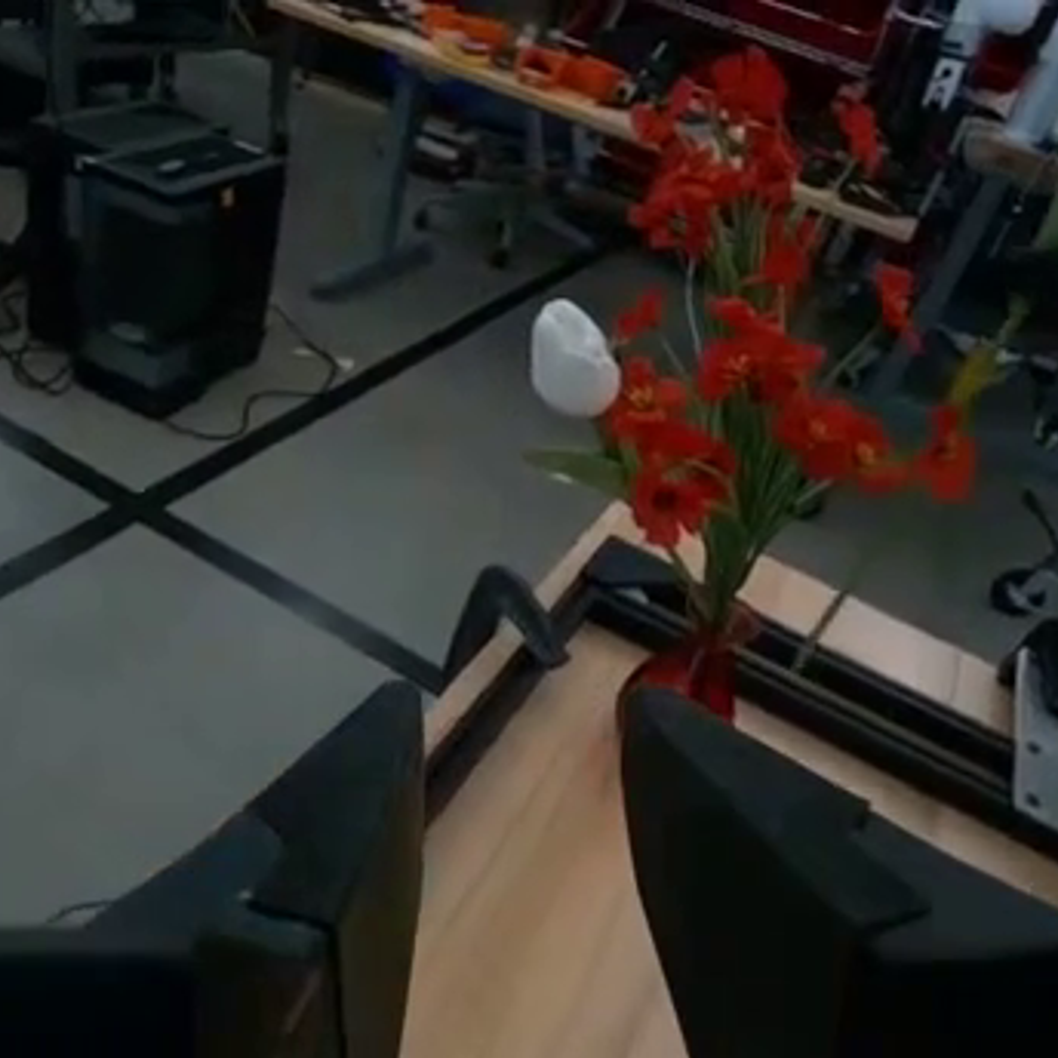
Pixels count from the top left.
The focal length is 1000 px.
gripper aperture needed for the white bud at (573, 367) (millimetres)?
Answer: Around 42 mm across.
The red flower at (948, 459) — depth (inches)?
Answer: The depth is 15.0 in.
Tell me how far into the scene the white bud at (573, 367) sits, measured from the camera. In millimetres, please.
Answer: Depth: 375 mm.
